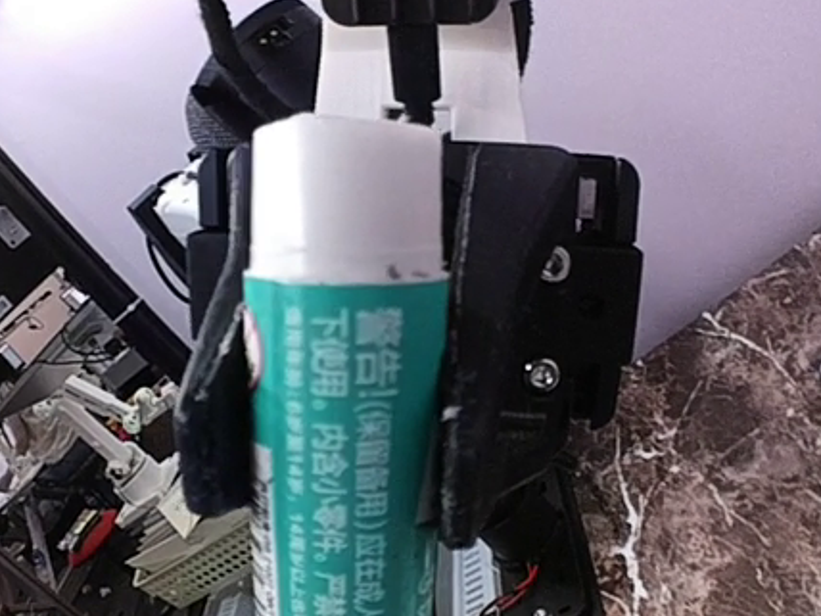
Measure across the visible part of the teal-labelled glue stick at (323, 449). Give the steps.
Real size ≈ 1.9 cm
Edges: (256, 449), (432, 449)
Size in pixels = 432 - 256 = 176 px
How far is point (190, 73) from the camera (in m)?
0.59
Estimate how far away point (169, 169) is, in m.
0.64
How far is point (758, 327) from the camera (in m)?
0.51
